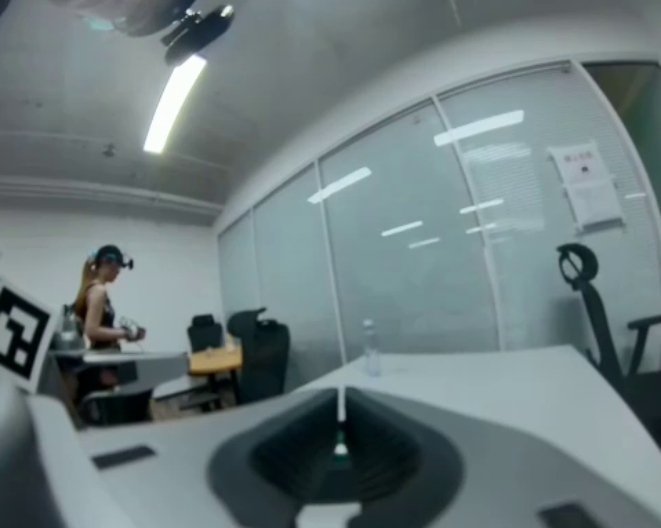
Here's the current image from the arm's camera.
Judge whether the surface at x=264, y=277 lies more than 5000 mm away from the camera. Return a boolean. false
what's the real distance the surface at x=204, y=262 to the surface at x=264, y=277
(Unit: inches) about 60.9 in
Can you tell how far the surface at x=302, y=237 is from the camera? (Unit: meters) about 1.873 m
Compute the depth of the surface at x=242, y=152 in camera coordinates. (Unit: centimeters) about 286.3 cm
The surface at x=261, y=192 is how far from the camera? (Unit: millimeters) about 2392 mm
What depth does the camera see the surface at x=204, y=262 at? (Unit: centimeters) about 306.6 cm
